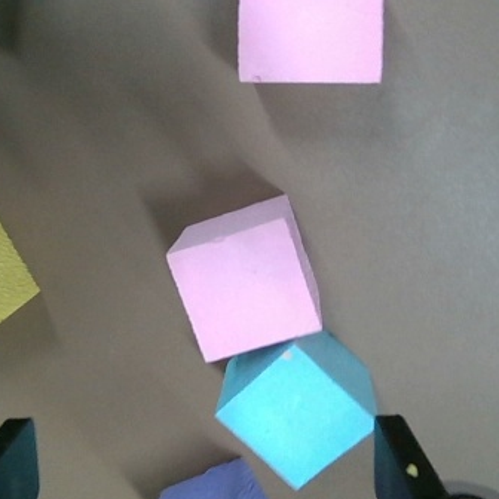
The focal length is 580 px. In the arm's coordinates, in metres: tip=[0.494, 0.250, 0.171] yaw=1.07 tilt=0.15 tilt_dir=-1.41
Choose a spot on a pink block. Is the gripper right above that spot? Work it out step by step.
Pink block: at (245, 278)
Going straight down, the gripper lands at: (246, 290)
Error right in the image ≈ 0.000 m
Error up in the image ≈ 0.006 m
Image right, in the arm's axes = (cos(yaw), sin(yaw)) = (cos(1.07), sin(1.07)) = (0.480, 0.877)
Image up, in the arm's axes = (-sin(yaw), cos(yaw)) = (-0.877, 0.480)
Move = error right × image right + error up × image up = 0.000 × (0.480, 0.877) + 0.006 × (-0.877, 0.480) = (-0.005, 0.003) m
Goal = tip + move = (0.494, 0.250) + (-0.005, 0.003) = (0.489, 0.253) m
Distance to move = √((-0.005)² + 0.003²) = 0.006 m
Lined up (within 0.02 m)? 0.006 < 0.02, so yes
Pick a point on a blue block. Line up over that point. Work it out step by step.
Blue block: at (293, 409)
Going straight down, the gripper lands at: (246, 290)
Error right in the image ≈ 0.023 m
Error up in the image ≈ -0.064 m
Image right, in the arm's axes = (cos(yaw), sin(yaw)) = (cos(1.07), sin(1.07)) = (0.480, 0.877)
Image up, in the arm's axes = (-sin(yaw), cos(yaw)) = (-0.877, 0.480)
Move = error right × image right + error up × image up = 0.023 × (0.480, 0.877) + (-0.064) × (-0.877, 0.480) = (0.067, -0.011) m
Goal = tip + move = (0.494, 0.250) + (0.067, -0.011) = (0.561, 0.239) m
Distance to move = √(0.067² + (-0.011)²) = 0.068 m
Already lined up (within 0.02 m)? 0.068 ≥ 0.02, so no
